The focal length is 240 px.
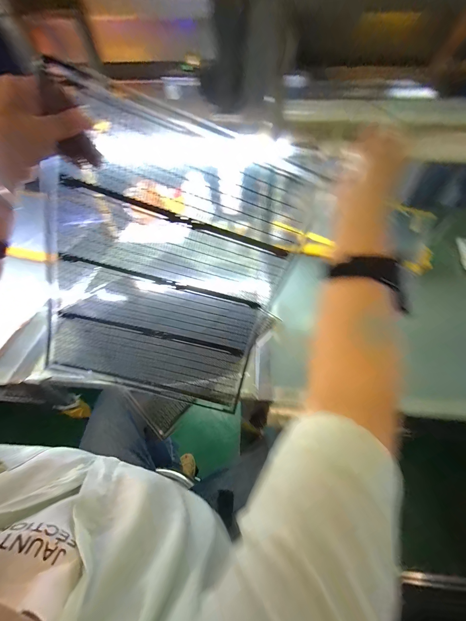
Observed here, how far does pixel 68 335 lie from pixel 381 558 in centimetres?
47.2

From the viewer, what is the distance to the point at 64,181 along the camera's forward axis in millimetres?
310

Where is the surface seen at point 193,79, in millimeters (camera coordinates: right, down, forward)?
(-244, -1435, 1500)

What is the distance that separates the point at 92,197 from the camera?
0.317 m

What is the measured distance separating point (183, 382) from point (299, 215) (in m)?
0.360

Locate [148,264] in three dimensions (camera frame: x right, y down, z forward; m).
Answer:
(-0.131, -0.070, 0.371)

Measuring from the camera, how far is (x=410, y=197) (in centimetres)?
178.2

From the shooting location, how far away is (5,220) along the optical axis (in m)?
0.270

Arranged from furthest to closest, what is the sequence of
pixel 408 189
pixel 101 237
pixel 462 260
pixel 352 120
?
pixel 408 189, pixel 462 260, pixel 352 120, pixel 101 237

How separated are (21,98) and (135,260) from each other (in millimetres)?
203

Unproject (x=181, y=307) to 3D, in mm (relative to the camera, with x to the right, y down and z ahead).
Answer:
(-90, -5, 423)

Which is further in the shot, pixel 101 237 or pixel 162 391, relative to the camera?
pixel 162 391

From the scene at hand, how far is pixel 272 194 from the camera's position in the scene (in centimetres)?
33.4

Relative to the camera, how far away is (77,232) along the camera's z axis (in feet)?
1.101

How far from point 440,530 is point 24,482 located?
133.3 cm

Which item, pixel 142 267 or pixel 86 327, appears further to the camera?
pixel 86 327

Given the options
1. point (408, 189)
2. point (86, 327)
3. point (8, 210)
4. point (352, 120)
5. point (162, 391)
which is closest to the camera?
point (8, 210)

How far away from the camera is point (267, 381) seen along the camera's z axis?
0.489 m

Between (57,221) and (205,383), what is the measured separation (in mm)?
352

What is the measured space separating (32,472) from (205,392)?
0.283 m

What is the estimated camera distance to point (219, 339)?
46.5 cm

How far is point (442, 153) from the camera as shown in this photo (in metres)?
0.631

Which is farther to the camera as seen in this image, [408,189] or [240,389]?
[408,189]
